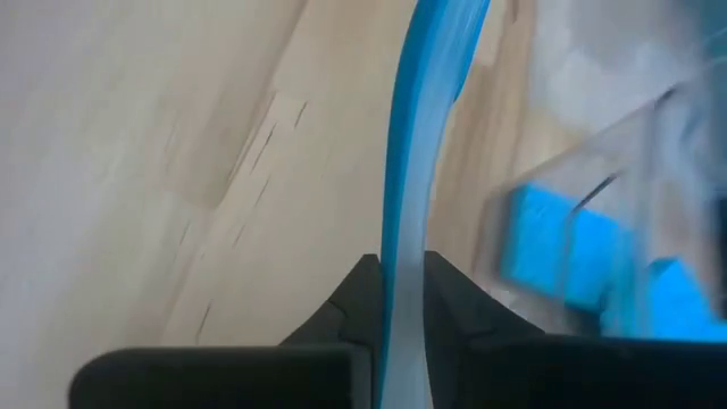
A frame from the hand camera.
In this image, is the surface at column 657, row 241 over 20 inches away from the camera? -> nope
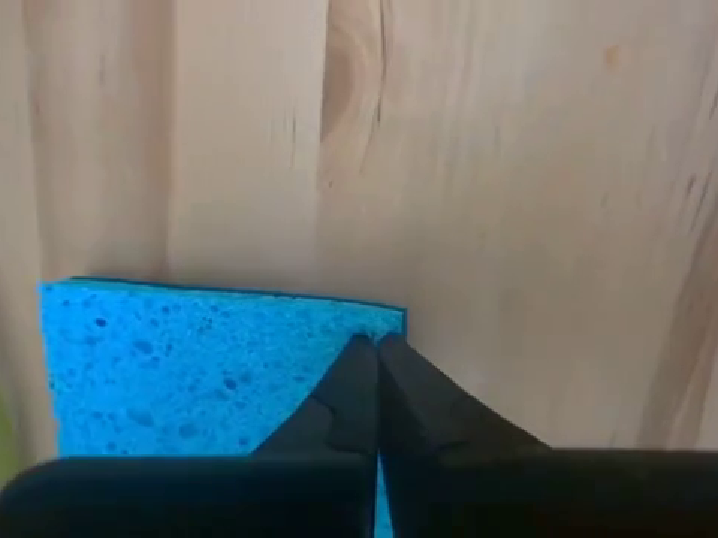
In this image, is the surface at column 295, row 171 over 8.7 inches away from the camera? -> nope
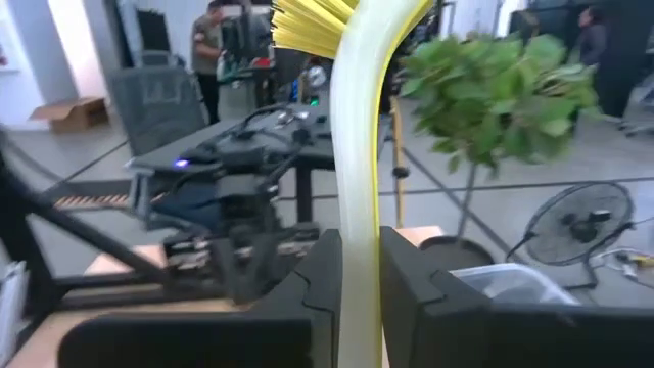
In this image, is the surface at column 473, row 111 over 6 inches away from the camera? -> yep
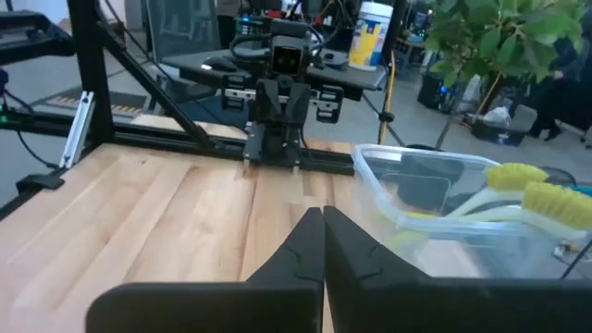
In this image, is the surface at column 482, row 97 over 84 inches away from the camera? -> yep
